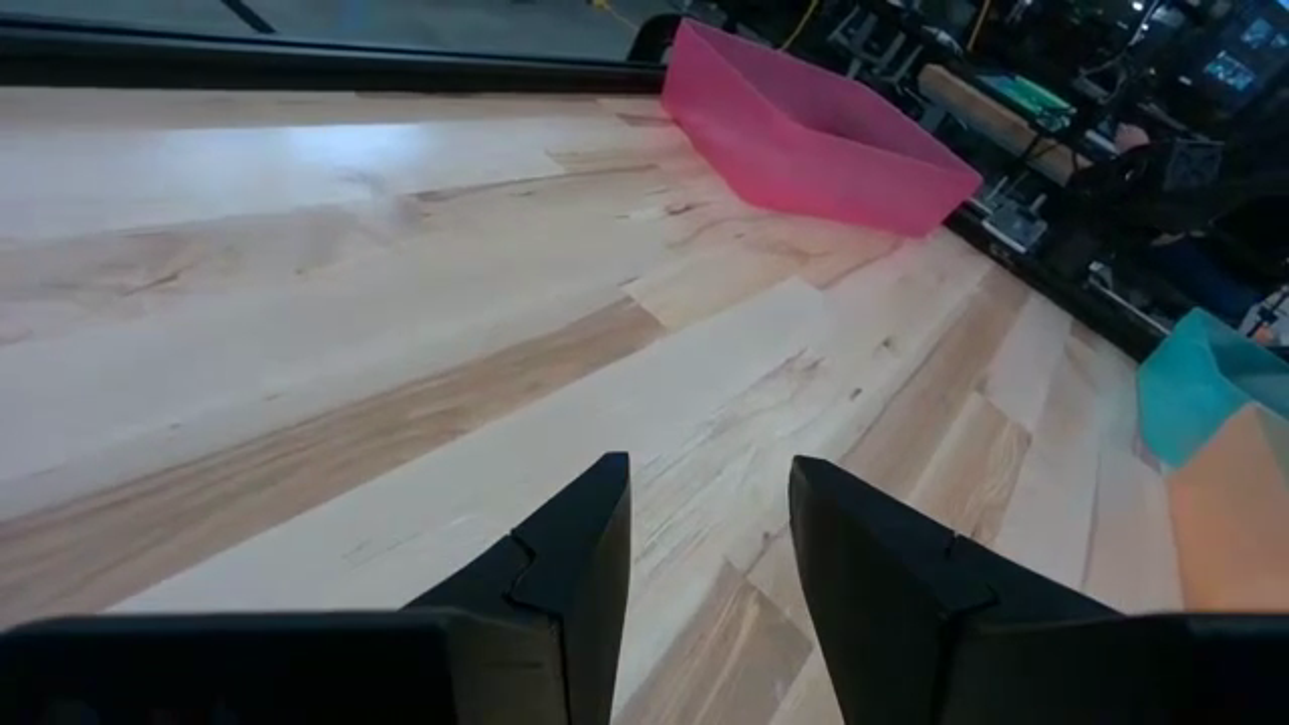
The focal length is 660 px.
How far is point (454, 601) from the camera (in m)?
0.06
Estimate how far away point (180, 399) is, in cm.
18.8
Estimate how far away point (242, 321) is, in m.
0.22
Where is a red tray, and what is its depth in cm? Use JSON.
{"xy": [816, 150], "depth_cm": 46.2}
